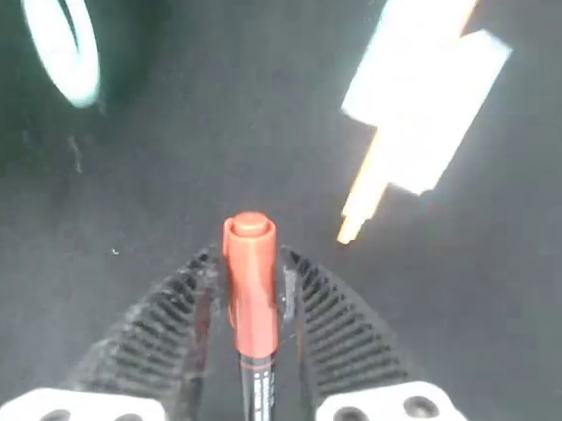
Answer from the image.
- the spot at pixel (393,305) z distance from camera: 206 millimetres.
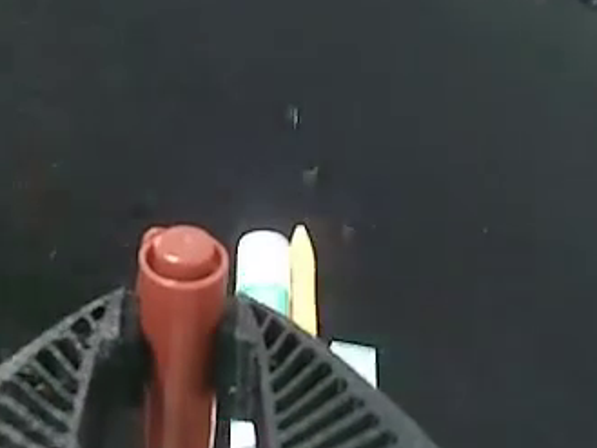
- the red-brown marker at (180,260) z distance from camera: 120 millimetres.
